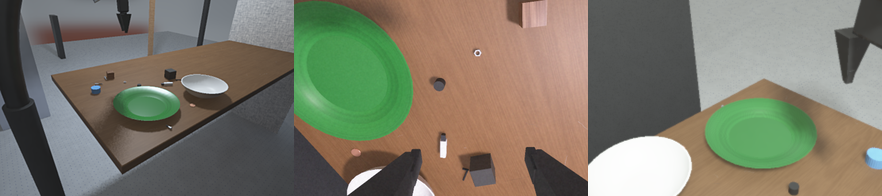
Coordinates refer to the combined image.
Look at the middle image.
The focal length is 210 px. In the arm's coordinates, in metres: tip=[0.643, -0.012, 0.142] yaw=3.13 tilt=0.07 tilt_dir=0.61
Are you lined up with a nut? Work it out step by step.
Nut: at (477, 50)
Spot straight below the gripper: (478, 56)
Offset right in the image ~ -0.002 m
Offset up in the image ~ 0.010 m
Image right, in the arm's axes = (cos(yaw), sin(yaw)) = (cos(3.13), sin(3.13)) = (-1.000, 0.012)
Image up, in the arm's axes = (-sin(yaw), cos(yaw)) = (-0.012, -1.000)
Move = offset right * image right + offset up * image up = -0.002 * (-1.000, 0.012) + 0.010 * (-0.012, -1.000) = (0.002, -0.010) m
Goal = tip + move = (0.643, -0.012) + (0.002, -0.010) = (0.645, -0.022) m
Distance to move = sqrt(0.002**2 + (-0.010)**2) = 0.010 m
Lined up (within 0.02 m)? 0.010 < 0.02, so yes
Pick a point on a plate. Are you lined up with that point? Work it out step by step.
Plate: at (347, 73)
Spot straight below the gripper: (478, 56)
Offset right in the image ~ -0.214 m
Offset up in the image ~ -0.026 m
Image right, in the arm's axes = (cos(yaw), sin(yaw)) = (cos(3.13), sin(3.13)) = (-1.000, 0.012)
Image up, in the arm's axes = (-sin(yaw), cos(yaw)) = (-0.012, -1.000)
Move = offset right * image right + offset up * image up = -0.214 * (-1.000, 0.012) + (-0.026) * (-0.012, -1.000) = (0.214, 0.023) m
Goal = tip + move = (0.643, -0.012) + (0.214, 0.023) = (0.857, 0.011) m
Distance to move = sqrt(0.214**2 + 0.023**2) = 0.215 m
Lined up (within 0.02 m)? 0.215 >= 0.02, so no
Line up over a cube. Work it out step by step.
Cube: at (533, 13)
Spot straight below the gripper: (478, 56)
Offset right in the image ~ 0.068 m
Offset up in the image ~ 0.063 m
Image right, in the arm's axes = (cos(yaw), sin(yaw)) = (cos(3.13), sin(3.13)) = (-1.000, 0.012)
Image up, in the arm's axes = (-sin(yaw), cos(yaw)) = (-0.012, -1.000)
Move = offset right * image right + offset up * image up = 0.068 * (-1.000, 0.012) + 0.063 * (-0.012, -1.000) = (-0.069, -0.062) m
Goal = tip + move = (0.643, -0.012) + (-0.069, -0.062) = (0.574, -0.074) m
Distance to move = sqrt((-0.069)**2 + (-0.062)**2) = 0.093 m
Lined up before the move (within 0.02 m)? 0.093 >= 0.02, so no
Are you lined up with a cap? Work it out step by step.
Cap: at (439, 84)
Spot straight below the gripper: (478, 56)
Offset right in the image ~ -0.062 m
Offset up in the image ~ -0.041 m
Image right, in the arm's axes = (cos(yaw), sin(yaw)) = (cos(3.13), sin(3.13)) = (-1.000, 0.012)
Image up, in the arm's axes = (-sin(yaw), cos(yaw)) = (-0.012, -1.000)
Move = offset right * image right + offset up * image up = -0.062 * (-1.000, 0.012) + (-0.041) * (-0.012, -1.000) = (0.062, 0.040) m
Goal = tip + move = (0.643, -0.012) + (0.062, 0.040) = (0.705, 0.028) m
Distance to move = sqrt(0.062**2 + 0.040**2) = 0.074 m
Lined up (within 0.02 m)? 0.074 >= 0.02, so no
